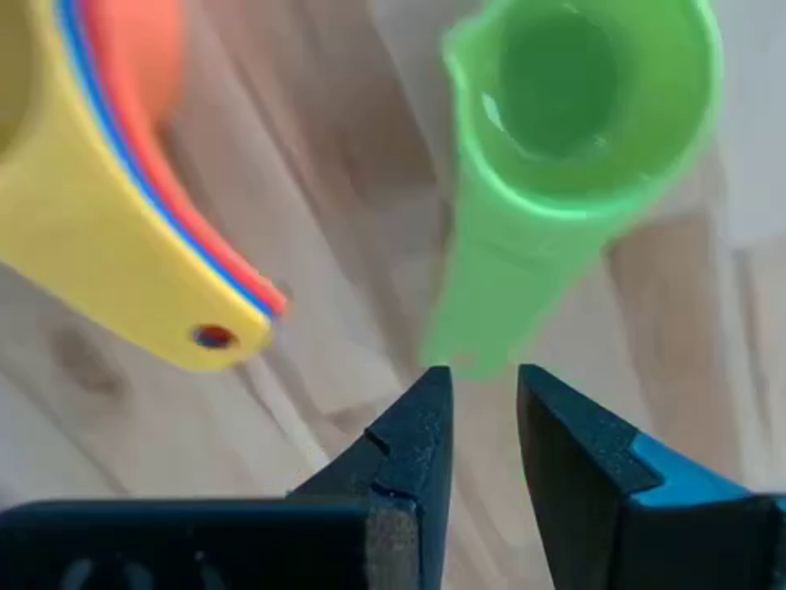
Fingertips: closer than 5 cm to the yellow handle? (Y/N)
N
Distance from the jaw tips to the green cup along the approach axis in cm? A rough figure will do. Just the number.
7
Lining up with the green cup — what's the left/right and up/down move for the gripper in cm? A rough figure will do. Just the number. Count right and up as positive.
(3, 6)
